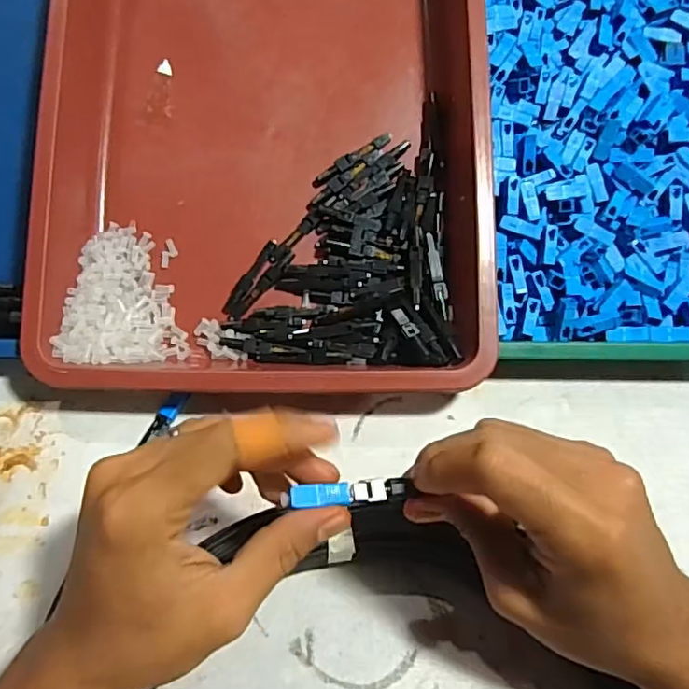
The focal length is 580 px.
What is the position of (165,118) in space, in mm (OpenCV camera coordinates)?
(-124, -156, 383)

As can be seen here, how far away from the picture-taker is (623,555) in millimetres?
211

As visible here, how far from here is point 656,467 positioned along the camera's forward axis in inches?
13.68

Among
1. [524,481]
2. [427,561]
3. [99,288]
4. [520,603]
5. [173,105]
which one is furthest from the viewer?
[173,105]

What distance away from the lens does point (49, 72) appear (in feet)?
1.08

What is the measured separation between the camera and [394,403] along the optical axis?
1.179 ft

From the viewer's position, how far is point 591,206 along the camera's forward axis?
0.38m

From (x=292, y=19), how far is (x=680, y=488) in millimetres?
383

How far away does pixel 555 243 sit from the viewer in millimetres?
365

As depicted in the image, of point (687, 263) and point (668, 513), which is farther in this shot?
point (687, 263)

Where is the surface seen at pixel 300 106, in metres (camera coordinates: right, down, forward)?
(-0.032, -0.165, 0.392)

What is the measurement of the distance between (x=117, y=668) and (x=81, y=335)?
18.5cm

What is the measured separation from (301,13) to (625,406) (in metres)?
0.34

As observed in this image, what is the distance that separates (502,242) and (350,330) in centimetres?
10.9

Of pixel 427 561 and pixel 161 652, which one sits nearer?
pixel 161 652

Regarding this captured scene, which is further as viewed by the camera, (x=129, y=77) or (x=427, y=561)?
(x=129, y=77)

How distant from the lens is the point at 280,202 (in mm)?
384

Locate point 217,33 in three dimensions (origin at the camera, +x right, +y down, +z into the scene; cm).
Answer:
(-9.1, -22.1, 39.4)

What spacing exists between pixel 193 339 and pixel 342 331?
0.10m

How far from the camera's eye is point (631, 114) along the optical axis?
0.38m

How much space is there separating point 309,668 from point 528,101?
0.35 metres

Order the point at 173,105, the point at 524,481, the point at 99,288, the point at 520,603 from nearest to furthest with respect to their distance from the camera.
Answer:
the point at 524,481 < the point at 520,603 < the point at 99,288 < the point at 173,105

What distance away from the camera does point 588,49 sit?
394 millimetres
